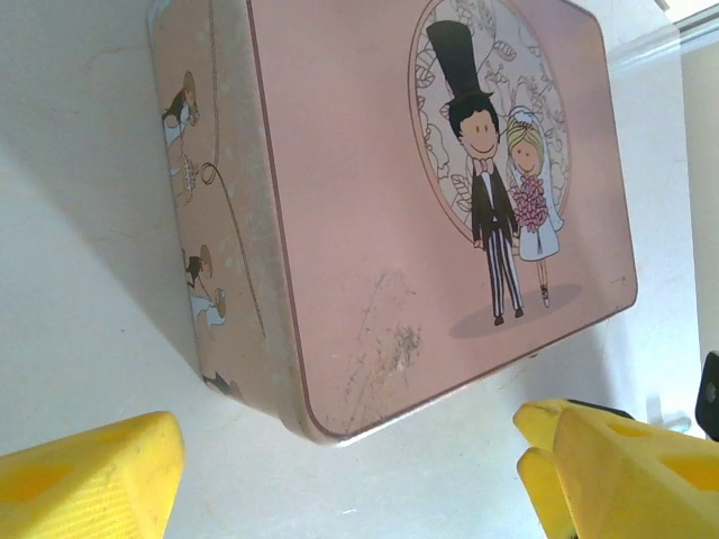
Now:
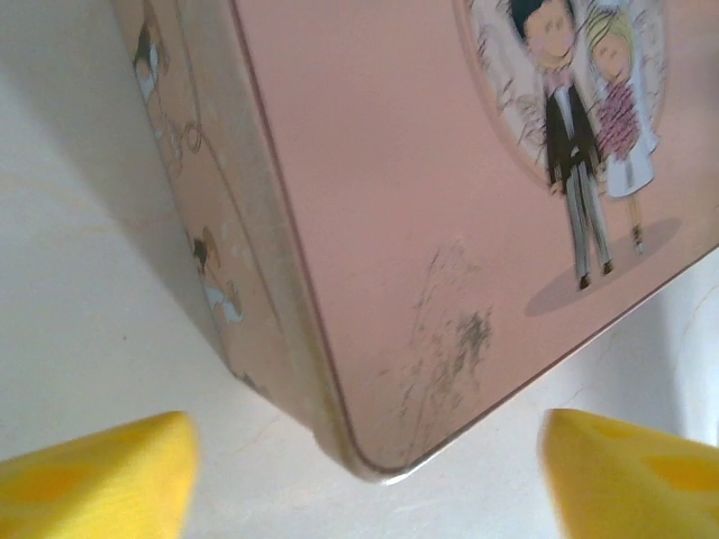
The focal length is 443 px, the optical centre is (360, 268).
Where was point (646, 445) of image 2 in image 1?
on the gripper
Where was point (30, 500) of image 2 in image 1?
on the gripper
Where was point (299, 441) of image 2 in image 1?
[261, 437]
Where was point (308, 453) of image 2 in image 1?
[269, 447]
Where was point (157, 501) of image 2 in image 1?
on the gripper
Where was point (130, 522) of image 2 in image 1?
on the gripper
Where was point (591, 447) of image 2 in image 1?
on the gripper
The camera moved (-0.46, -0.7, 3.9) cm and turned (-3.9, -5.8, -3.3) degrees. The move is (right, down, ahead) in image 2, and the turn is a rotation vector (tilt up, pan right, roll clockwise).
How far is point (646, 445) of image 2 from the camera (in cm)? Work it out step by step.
Same point in image 1: it moves with the camera, so can't triangulate
Depth ≈ 7.2 cm
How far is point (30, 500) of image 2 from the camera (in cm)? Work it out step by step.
Same point in image 1: it moves with the camera, so can't triangulate
Depth ≈ 6.2 cm
